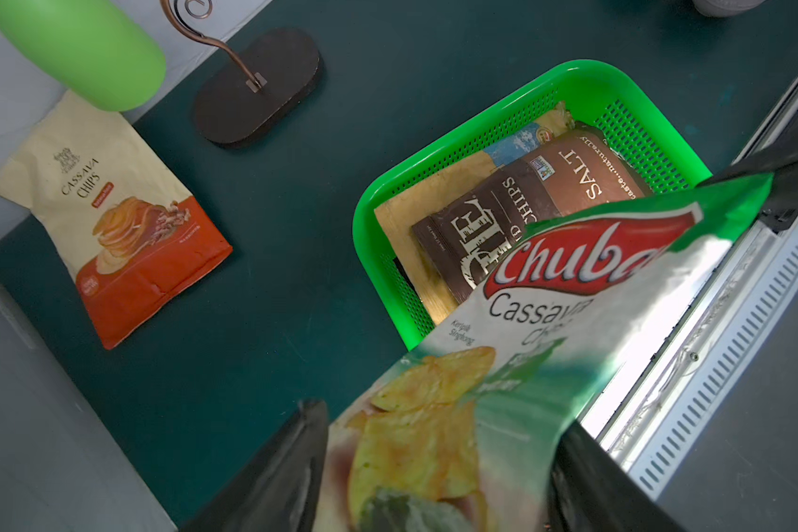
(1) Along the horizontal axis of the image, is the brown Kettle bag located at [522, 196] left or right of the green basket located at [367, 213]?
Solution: Right.
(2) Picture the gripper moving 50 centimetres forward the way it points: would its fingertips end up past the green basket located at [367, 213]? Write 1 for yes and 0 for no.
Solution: 1
